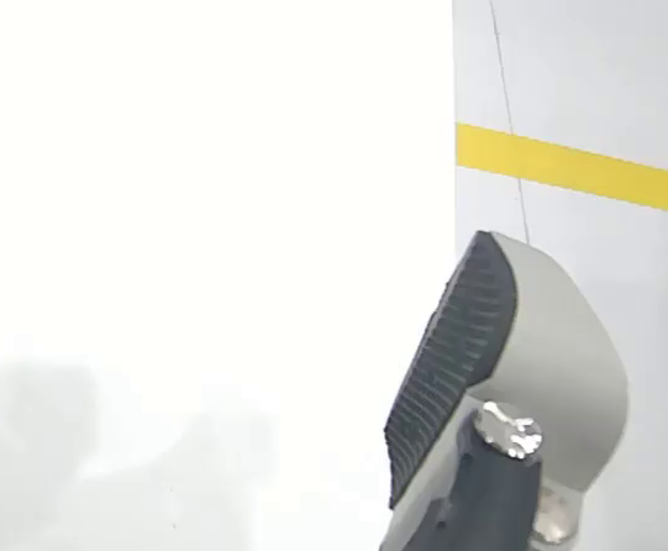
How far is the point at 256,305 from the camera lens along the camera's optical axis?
0.255 metres

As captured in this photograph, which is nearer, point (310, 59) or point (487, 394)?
point (487, 394)

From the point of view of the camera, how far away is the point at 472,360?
0.311ft

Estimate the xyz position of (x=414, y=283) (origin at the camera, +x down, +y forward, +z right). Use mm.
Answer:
(6, 287, 34)

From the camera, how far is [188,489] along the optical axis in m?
0.221

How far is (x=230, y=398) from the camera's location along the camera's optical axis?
0.238 m

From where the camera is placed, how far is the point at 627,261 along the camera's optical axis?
1198 mm

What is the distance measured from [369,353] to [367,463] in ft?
0.141

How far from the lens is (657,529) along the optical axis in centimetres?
99.1

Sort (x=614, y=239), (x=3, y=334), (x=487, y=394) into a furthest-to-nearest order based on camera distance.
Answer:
1. (x=614, y=239)
2. (x=3, y=334)
3. (x=487, y=394)

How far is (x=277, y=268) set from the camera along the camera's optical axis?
26.5cm

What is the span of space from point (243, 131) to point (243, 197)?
0.035 m

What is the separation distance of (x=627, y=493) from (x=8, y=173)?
100.3 cm

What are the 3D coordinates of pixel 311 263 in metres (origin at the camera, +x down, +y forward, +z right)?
(-0.003, 0.272, -0.011)

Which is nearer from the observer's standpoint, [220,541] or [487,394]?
[487,394]

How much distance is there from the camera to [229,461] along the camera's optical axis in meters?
0.230

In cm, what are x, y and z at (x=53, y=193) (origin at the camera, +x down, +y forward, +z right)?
(-3.2, 23.8, -12.0)

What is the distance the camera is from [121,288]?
0.237 m

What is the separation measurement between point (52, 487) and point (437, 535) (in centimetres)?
17.6

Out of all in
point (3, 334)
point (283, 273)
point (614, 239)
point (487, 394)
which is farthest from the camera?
point (614, 239)

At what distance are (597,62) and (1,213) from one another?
141.7 centimetres

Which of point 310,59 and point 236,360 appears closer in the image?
point 236,360

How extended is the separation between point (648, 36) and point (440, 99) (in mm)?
1400
